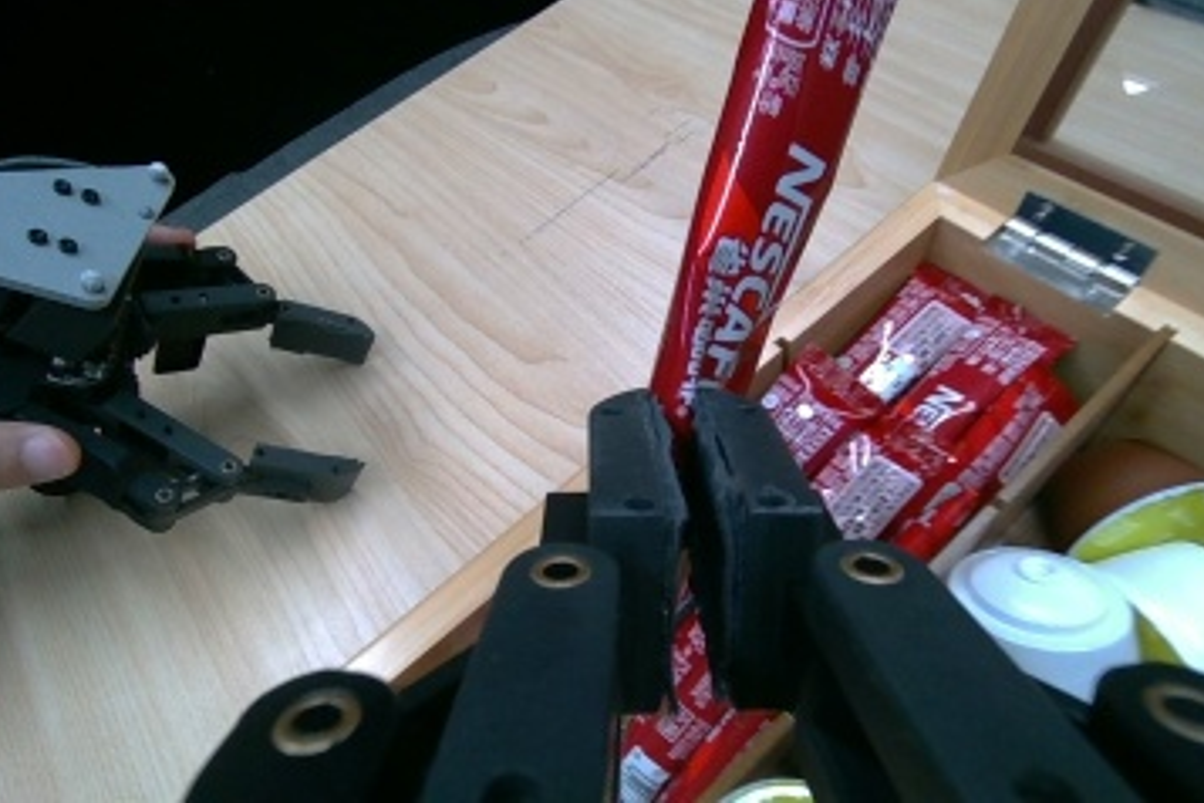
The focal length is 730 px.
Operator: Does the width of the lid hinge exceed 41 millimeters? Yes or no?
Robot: no
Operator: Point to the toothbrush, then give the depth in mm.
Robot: no toothbrush in this image
